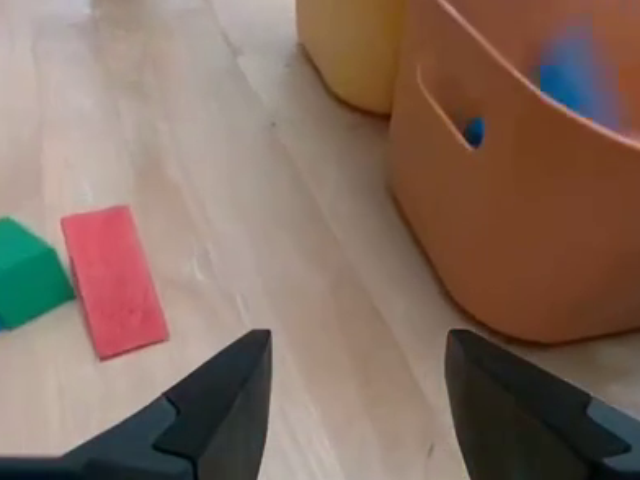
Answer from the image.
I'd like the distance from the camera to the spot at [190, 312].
The depth is 232 mm.
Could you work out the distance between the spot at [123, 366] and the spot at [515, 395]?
Straight line: 173 mm.
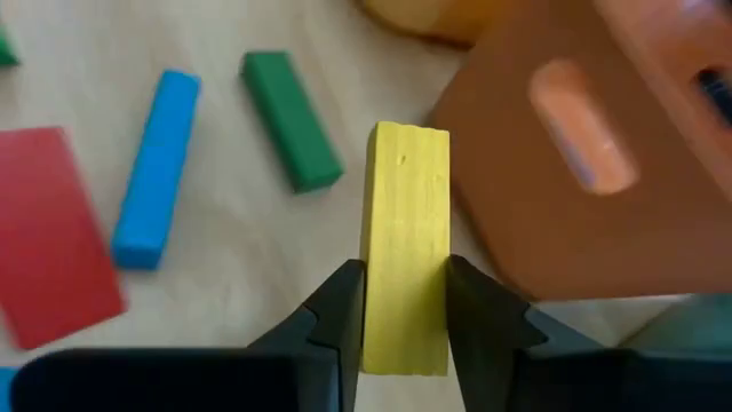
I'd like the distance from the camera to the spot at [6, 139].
The depth is 109 mm.
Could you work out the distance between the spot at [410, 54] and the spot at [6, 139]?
Straight line: 233 mm.
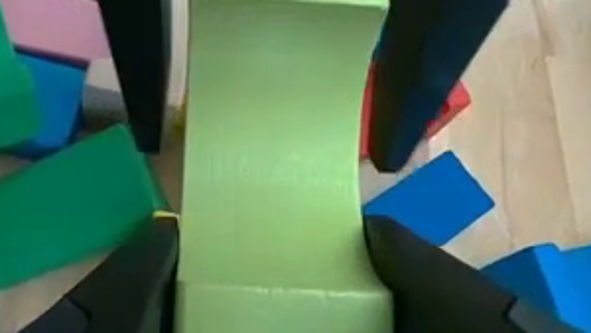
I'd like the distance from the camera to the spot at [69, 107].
The depth is 189 mm.
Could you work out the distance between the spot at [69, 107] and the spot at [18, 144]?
Straight line: 19 mm.
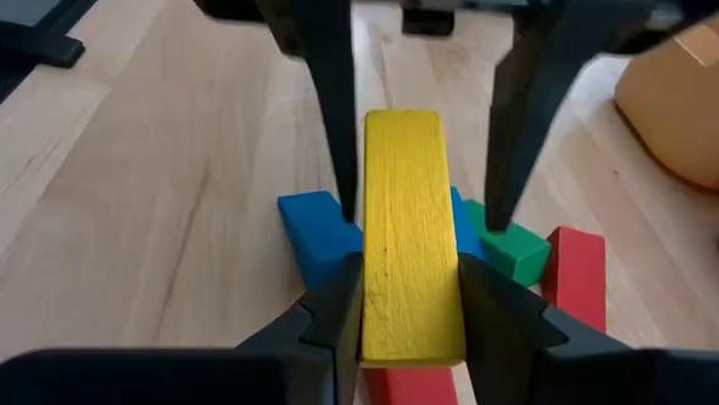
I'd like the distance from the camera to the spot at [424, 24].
The depth is 141 mm.
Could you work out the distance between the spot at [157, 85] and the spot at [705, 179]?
Straight line: 423 mm.
